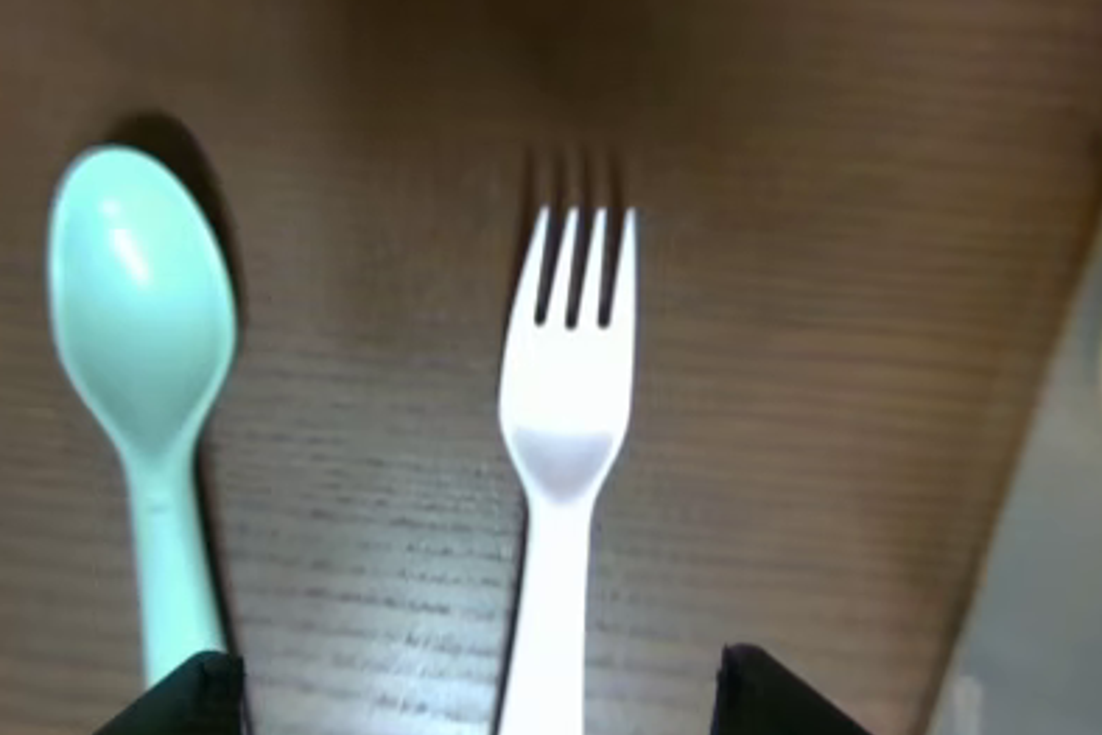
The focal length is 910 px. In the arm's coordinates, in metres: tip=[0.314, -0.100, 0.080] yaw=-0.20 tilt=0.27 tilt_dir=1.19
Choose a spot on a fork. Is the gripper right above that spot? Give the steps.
Fork: at (571, 347)
Going straight down, the gripper lands at: (430, 460)
Offset right in the image: about 0.028 m
Offset up in the image: about 0.023 m
Image right, in the arm's axes = (cos(yaw), sin(yaw)) = (cos(-0.20), sin(-0.20)) = (0.980, -0.199)
Image up, in the arm's axes = (-sin(yaw), cos(yaw)) = (0.199, 0.980)
Move = offset right * image right + offset up * image up = 0.028 * (0.980, -0.199) + 0.023 * (0.199, 0.980) = (0.032, 0.017) m
New position = tip + move = (0.314, -0.100) + (0.032, 0.017) = (0.346, -0.083) m
Distance to move = sqrt(0.032^2 + 0.017^2) = 0.036 m
Lined up (within 0.02 m)? 0.036 >= 0.02, so no
